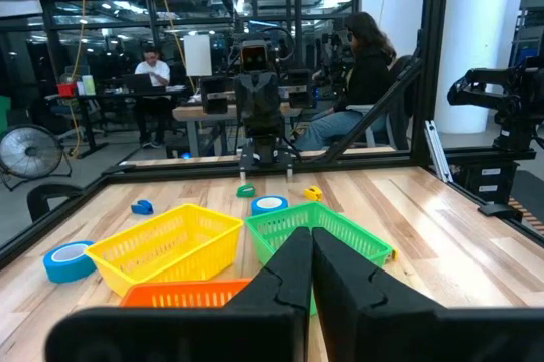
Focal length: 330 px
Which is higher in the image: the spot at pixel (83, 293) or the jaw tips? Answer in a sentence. The jaw tips are higher in the image.
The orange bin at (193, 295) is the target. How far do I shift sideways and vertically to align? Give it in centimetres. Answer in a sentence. Jog 9.1 centimeters left and 14.0 centimeters down.
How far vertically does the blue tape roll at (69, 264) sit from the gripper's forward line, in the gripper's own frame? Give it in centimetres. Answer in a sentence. You need 17.4 centimeters down.
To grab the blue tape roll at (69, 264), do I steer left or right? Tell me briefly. From what I can see, left.
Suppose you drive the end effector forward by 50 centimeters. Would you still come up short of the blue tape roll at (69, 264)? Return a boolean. False
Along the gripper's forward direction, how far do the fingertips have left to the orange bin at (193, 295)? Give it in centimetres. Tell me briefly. Something like 14.7 centimeters.
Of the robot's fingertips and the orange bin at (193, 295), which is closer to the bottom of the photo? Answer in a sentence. The orange bin at (193, 295) is closer to the bottom edge than the robot's fingertips.
